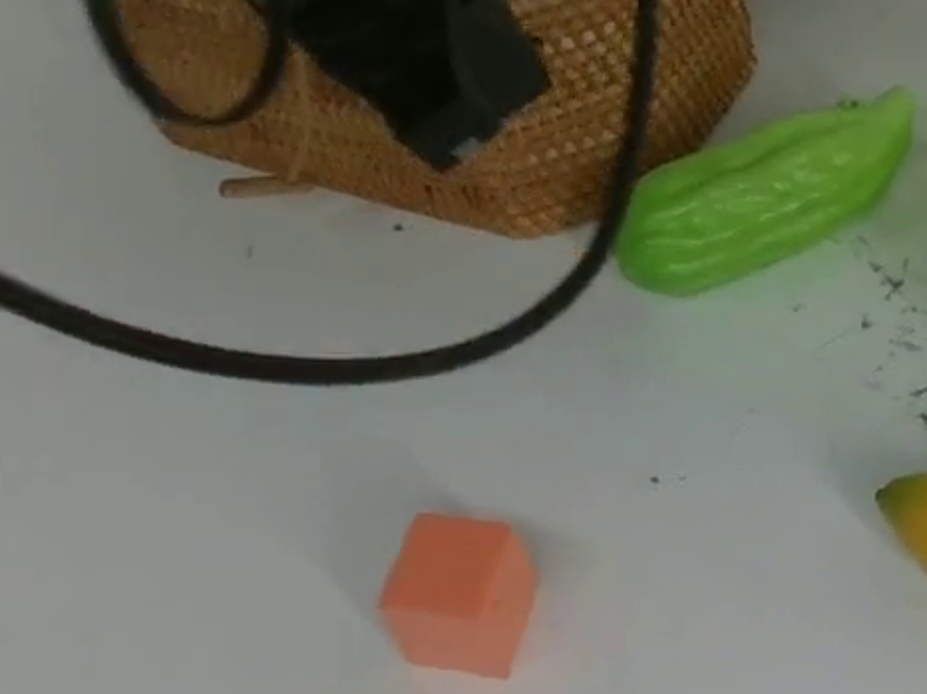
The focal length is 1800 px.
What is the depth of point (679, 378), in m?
0.660
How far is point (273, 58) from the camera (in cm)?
48.4
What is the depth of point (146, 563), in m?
0.637
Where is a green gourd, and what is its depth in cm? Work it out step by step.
Location: (737, 203)
Opposite edges: (617, 254), (910, 140)
Span in the image = √((910 − 617)² + (254 − 140)²) = 314 px
True span ≈ 12.0 cm
Distance from the camera = focal length × true span ÷ span in the image = 1800 × 12.0 ÷ 314 = 68.8 cm
